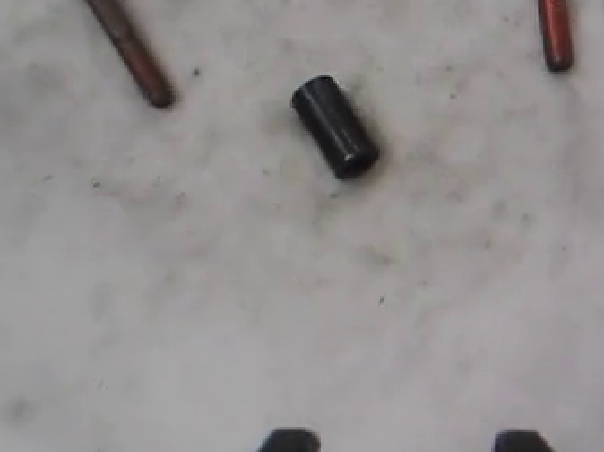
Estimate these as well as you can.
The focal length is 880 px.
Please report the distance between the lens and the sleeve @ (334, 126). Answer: 305 mm
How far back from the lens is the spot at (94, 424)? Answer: 317 mm
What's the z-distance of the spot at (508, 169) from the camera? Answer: 297 mm
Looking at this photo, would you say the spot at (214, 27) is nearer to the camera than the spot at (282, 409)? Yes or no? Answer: no
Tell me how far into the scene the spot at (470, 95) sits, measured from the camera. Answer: 309 mm
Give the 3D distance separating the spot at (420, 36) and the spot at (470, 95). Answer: 30 mm
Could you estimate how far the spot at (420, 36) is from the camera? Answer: 320 mm
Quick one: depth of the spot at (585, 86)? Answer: 297 mm
